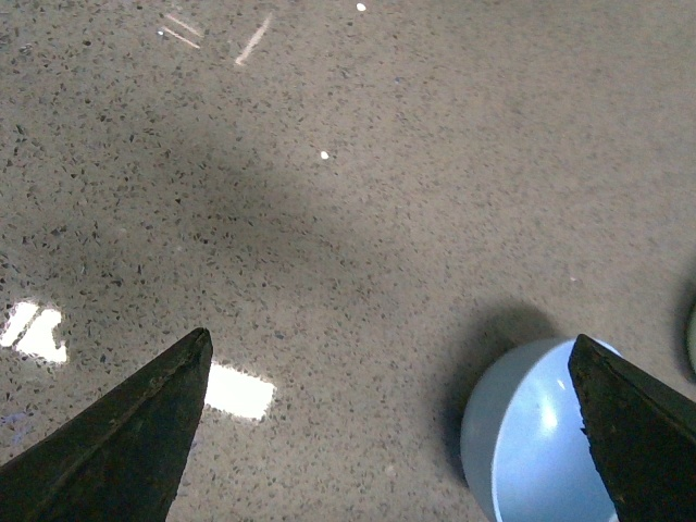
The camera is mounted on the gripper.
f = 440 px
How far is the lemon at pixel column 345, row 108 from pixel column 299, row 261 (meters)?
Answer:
This image doesn't seem to have a lemon in it.
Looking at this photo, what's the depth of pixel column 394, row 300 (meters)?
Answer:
0.257 m
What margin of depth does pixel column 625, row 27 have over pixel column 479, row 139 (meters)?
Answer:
0.077 m
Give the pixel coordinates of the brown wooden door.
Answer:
I can't find the brown wooden door in this picture.
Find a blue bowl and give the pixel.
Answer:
column 533, row 446
